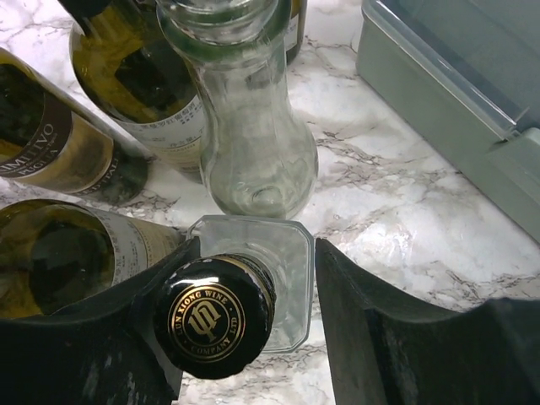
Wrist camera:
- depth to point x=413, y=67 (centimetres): 28.2
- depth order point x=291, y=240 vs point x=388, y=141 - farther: point x=388, y=141
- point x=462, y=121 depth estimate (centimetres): 28.2
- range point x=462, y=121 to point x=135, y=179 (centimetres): 31.4
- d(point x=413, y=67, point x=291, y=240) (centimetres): 20.9
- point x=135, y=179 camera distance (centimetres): 34.0
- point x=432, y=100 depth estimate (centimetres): 29.7
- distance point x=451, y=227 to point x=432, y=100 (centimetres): 14.0
